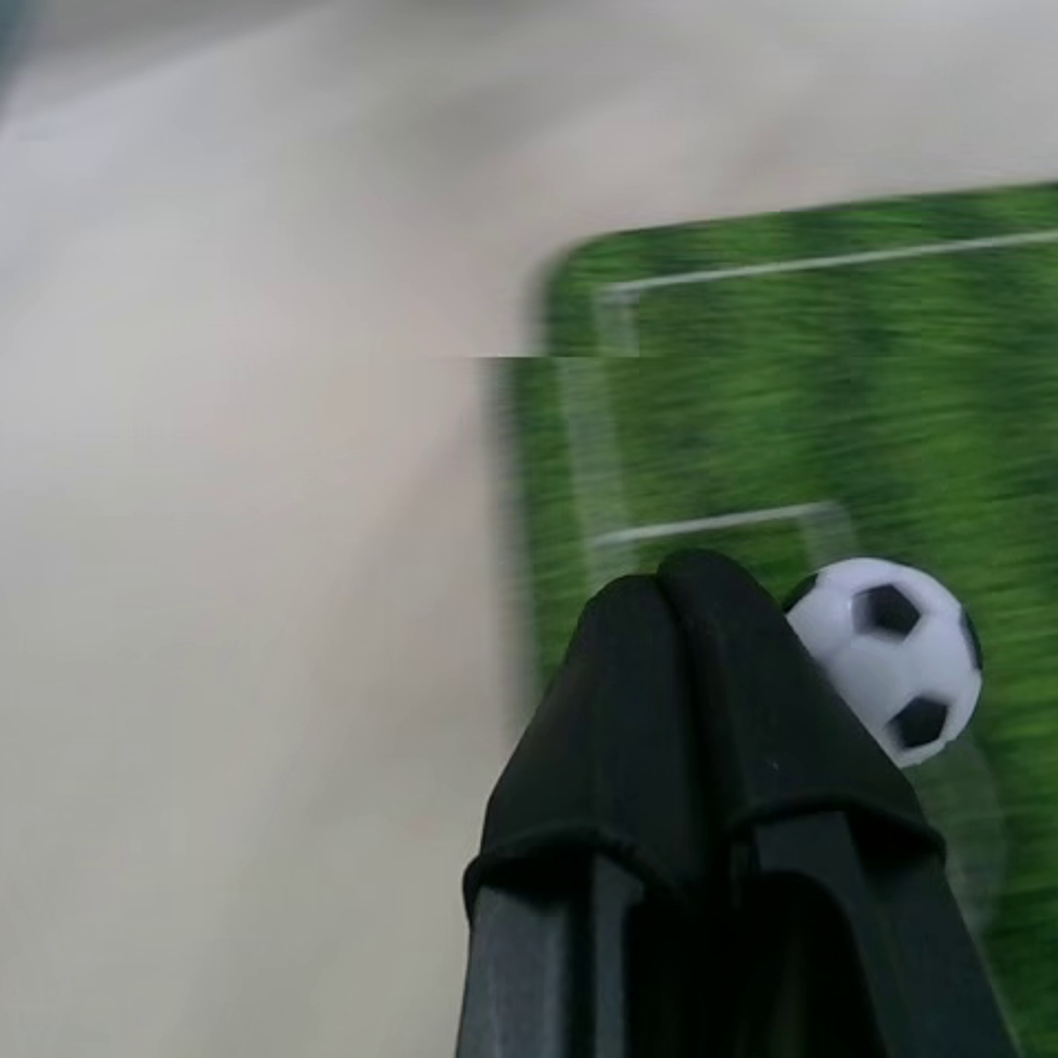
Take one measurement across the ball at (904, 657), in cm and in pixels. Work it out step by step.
Real size ~ 2.5 cm
Opposite edges: (827, 567), (965, 728)
Apparent size = sqrt((965 - 827)**2 + (728 - 567)**2) = 212 px
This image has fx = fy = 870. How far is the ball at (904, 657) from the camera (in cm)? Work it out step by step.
Depth = focal length * real size / apparent size = 870 * 2.5 / 212 = 10.3 cm
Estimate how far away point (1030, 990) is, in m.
0.10
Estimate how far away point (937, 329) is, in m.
0.14
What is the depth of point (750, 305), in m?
0.15
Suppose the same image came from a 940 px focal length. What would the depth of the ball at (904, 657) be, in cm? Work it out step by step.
Depth = focal length * real size / apparent size = 940 * 2.5 / 212 = 11.1 cm
